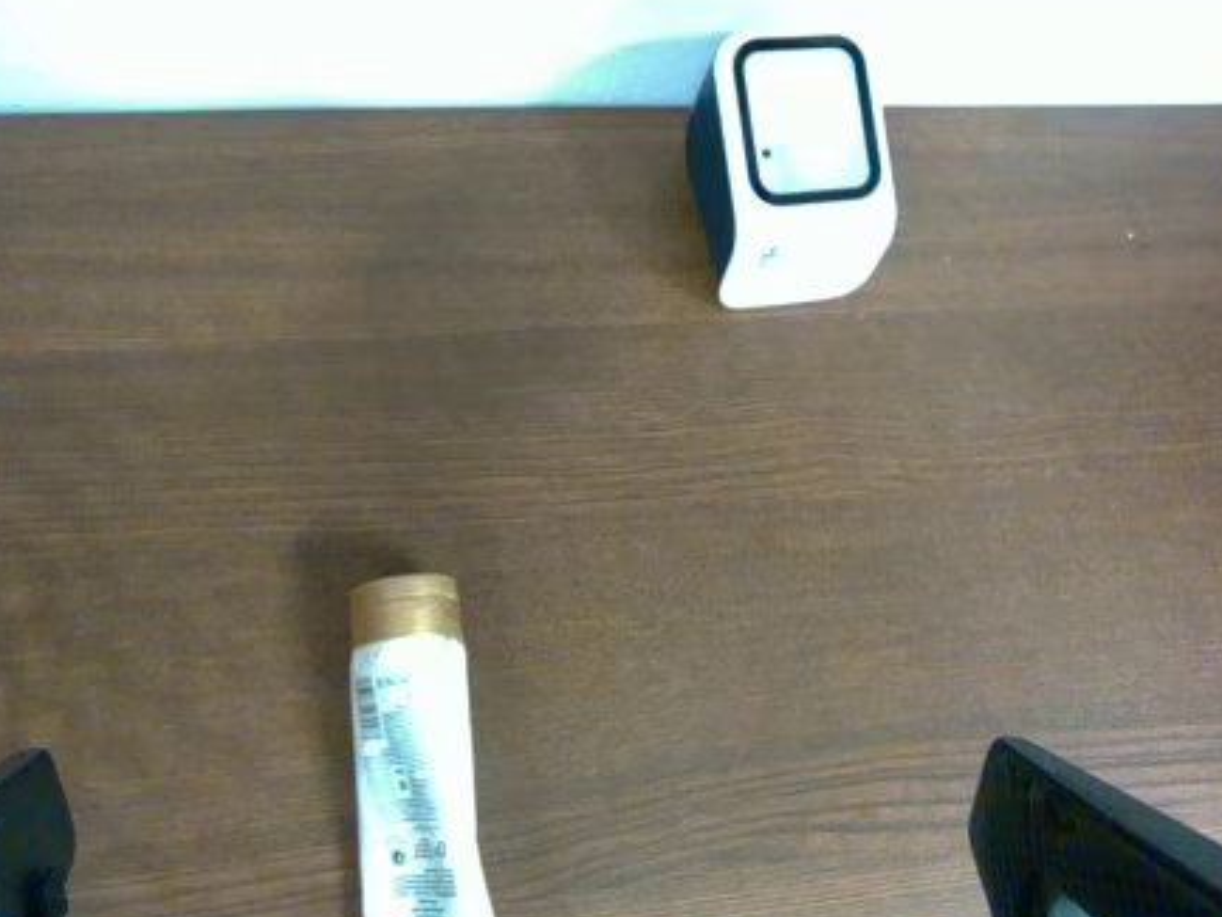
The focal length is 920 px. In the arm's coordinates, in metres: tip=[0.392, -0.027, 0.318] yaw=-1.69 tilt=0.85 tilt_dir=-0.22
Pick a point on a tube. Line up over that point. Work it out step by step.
Tube: at (427, 907)
Where the gripper would land: (442, 829)
Offset right in the image: about -0.005 m
Offset up in the image: about -0.028 m
Image right, in the arm's axes = (cos(yaw), sin(yaw)) = (cos(-1.69), sin(-1.69)) = (-0.119, -0.993)
Image up, in the arm's axes = (-sin(yaw), cos(yaw)) = (0.993, -0.119)
Move = offset right * image right + offset up * image up = -0.005 * (-0.119, -0.993) + (-0.028) * (0.993, -0.119) = (-0.027, 0.008) m
Target = tip + move = (0.392, -0.027) + (-0.027, 0.008) = (0.365, -0.019) m
Distance to move = sqrt((-0.027)^2 + 0.008^2) = 0.028 m
Lined up before the move (within 0.02 m)? 0.028 >= 0.02, so no
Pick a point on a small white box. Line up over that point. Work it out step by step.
Small white box: at (791, 173)
Where the gripper would land: (442, 829)
Offset right in the image: about 0.158 m
Offset up in the image: about 0.308 m
Image right, in the arm's axes = (cos(yaw), sin(yaw)) = (cos(-1.69), sin(-1.69)) = (-0.119, -0.993)
Image up, in the arm's axes = (-sin(yaw), cos(yaw)) = (0.993, -0.119)
Move = offset right * image right + offset up * image up = 0.158 * (-0.119, -0.993) + 0.308 * (0.993, -0.119) = (0.287, -0.194) m
Target = tip + move = (0.392, -0.027) + (0.287, -0.194) = (0.679, -0.221) m
Distance to move = sqrt(0.287^2 + (-0.194)^2) = 0.346 m
Lined up before the move (within 0.02 m)? 0.346 >= 0.02, so no
